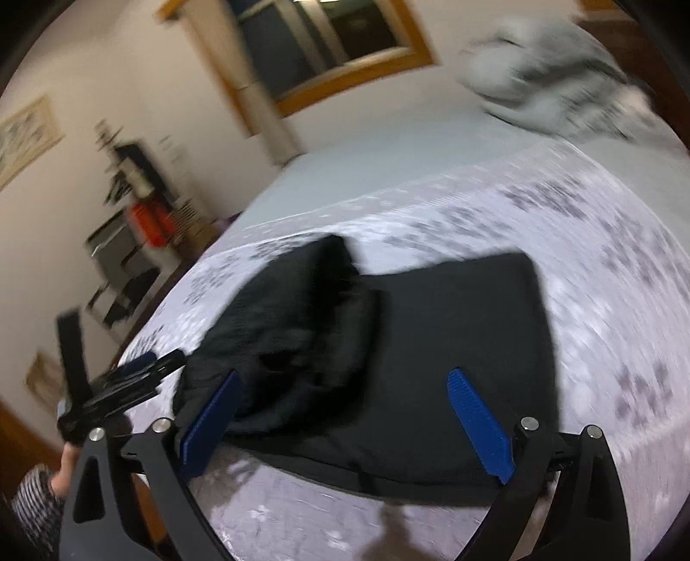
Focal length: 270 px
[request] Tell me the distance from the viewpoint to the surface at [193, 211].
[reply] About 218 cm.
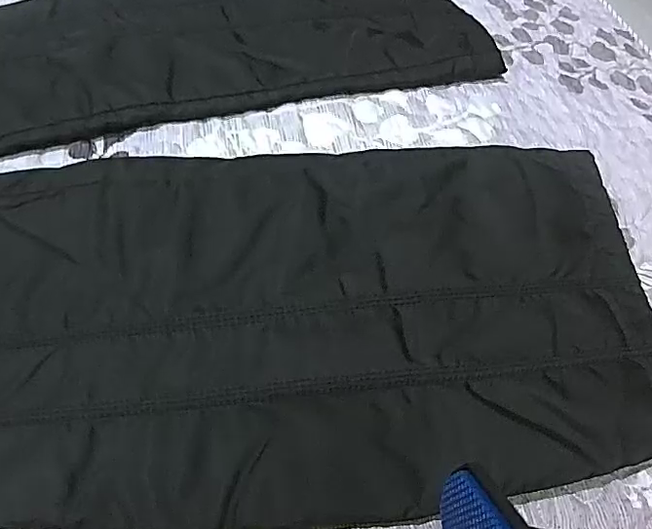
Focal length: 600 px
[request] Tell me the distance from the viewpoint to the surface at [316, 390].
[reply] About 27 cm.
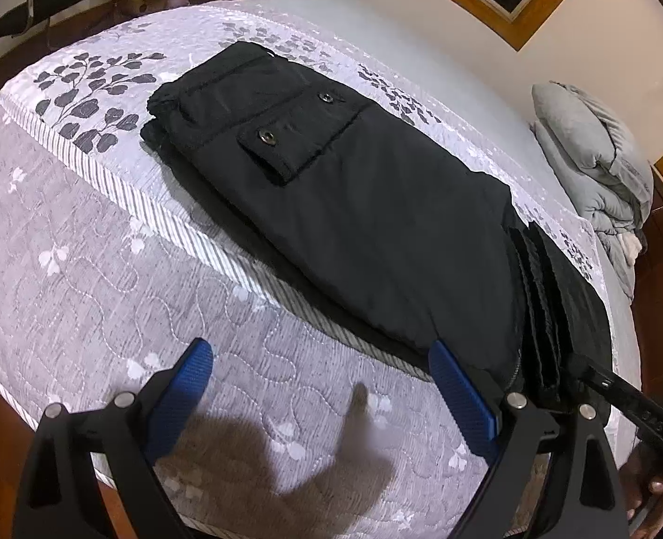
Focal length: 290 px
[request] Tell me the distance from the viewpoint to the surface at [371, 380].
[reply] About 17 cm.
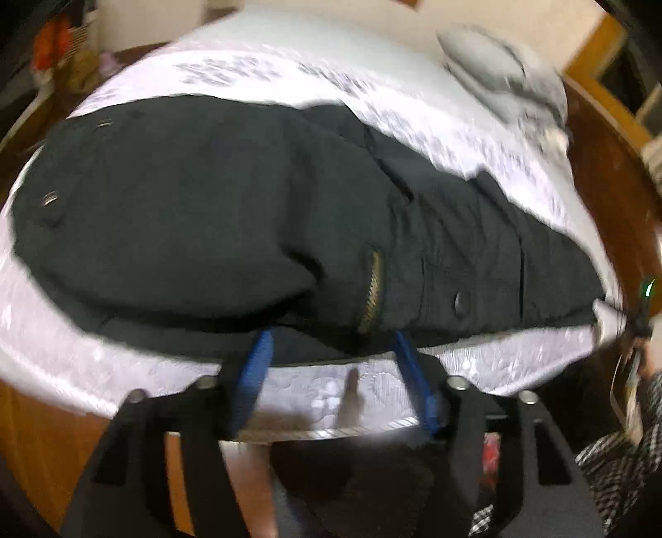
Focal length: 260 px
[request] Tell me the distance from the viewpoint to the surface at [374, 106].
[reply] About 39 cm.
